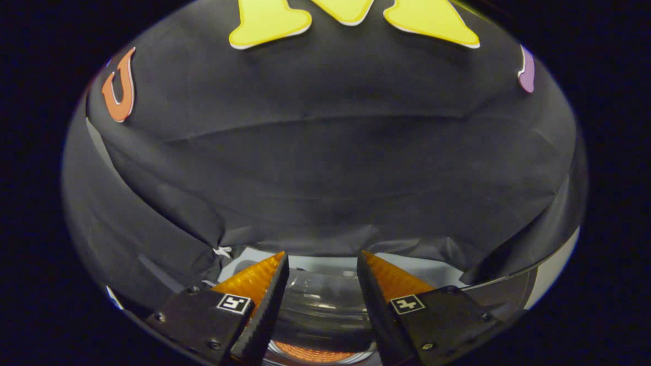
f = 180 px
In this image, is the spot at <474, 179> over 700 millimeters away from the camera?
no
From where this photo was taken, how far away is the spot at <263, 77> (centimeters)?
Maybe 22.8 centimeters.
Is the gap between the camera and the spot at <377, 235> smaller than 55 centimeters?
no
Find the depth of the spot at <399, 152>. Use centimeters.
Close to 35.1 centimeters.
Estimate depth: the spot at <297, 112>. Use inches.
Roughly 11.4 inches.
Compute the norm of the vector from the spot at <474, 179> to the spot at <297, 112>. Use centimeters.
My estimate is 52.3 centimeters.
